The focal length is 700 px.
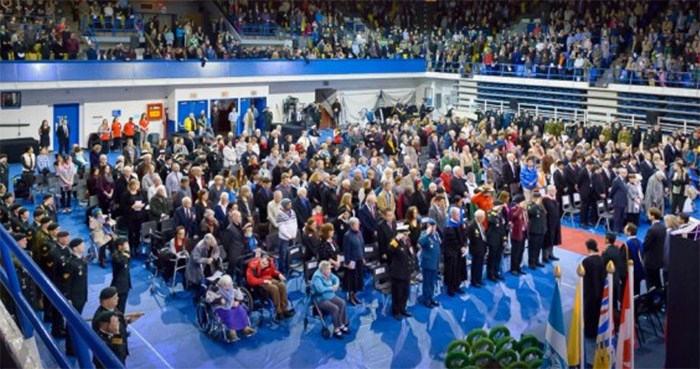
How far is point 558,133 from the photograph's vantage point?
2731 centimetres

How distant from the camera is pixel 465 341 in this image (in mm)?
9039

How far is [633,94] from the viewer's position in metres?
29.3

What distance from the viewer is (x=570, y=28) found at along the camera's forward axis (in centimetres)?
3422

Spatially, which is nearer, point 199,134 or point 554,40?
point 199,134

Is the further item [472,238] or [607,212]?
[607,212]

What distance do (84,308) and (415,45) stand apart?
93.7 feet

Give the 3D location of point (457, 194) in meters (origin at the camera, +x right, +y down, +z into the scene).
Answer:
(2.50, 0.23, 16.34)

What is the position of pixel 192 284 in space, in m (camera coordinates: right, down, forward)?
(-2.67, 1.69, 11.89)

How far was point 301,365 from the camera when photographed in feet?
31.7

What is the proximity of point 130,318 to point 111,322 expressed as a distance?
1.96 meters

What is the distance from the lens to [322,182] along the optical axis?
1502 centimetres

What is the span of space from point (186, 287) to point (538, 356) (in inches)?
245

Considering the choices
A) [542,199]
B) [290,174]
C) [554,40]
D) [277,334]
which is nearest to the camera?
[277,334]

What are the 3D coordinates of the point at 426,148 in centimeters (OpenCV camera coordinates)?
(253, -119, 2317)

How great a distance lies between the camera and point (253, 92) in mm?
31406

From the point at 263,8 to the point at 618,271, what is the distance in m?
29.3

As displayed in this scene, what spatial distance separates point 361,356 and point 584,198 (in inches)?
365

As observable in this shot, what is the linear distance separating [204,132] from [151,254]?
1306 centimetres

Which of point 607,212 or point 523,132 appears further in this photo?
point 523,132

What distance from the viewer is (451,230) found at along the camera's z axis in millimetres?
12242

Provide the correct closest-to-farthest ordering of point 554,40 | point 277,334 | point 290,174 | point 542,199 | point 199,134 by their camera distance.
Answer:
point 277,334, point 542,199, point 290,174, point 199,134, point 554,40

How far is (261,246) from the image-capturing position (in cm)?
1303
